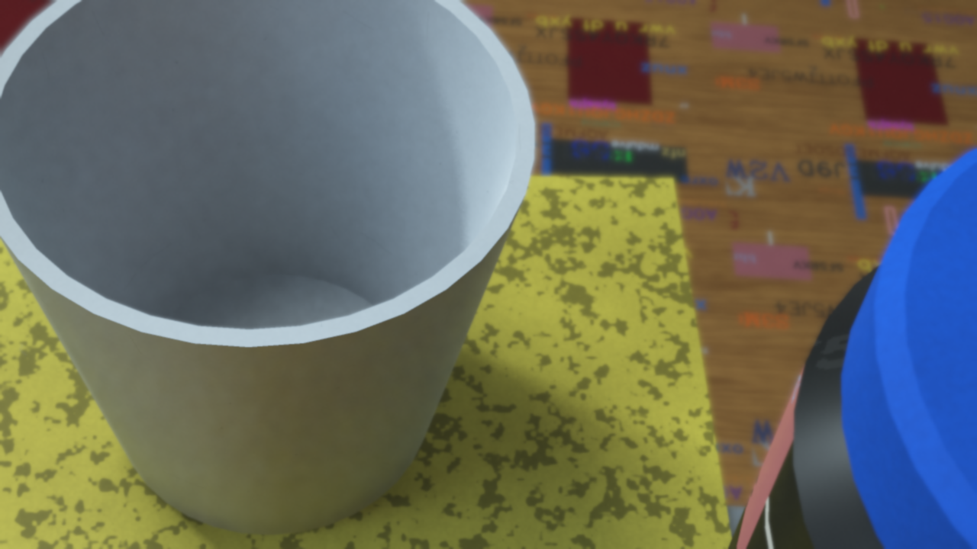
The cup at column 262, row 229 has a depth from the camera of 30.6cm.
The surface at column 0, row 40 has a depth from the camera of 134.3cm.
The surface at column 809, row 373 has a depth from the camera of 14.8cm.
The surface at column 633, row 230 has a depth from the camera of 33.4cm.
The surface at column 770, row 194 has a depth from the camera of 130.0cm.
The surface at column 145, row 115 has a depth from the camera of 27.6cm.
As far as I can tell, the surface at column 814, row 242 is 127.0cm from the camera.
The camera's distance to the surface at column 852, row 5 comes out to 145.7cm.
